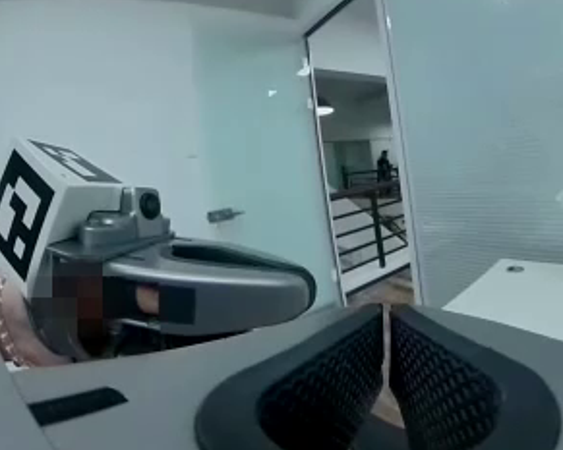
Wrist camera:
Which of point (248, 56) and point (480, 49) is at the front, depth-wise? point (480, 49)
depth check: point (322, 279) beyond point (149, 80)? (Y/N) Y
what is distance between point (480, 49) and point (149, 80)
(in meters) Just the number. 1.78
distance point (407, 74) and point (248, 56)
(in meters) Just the number. 1.14
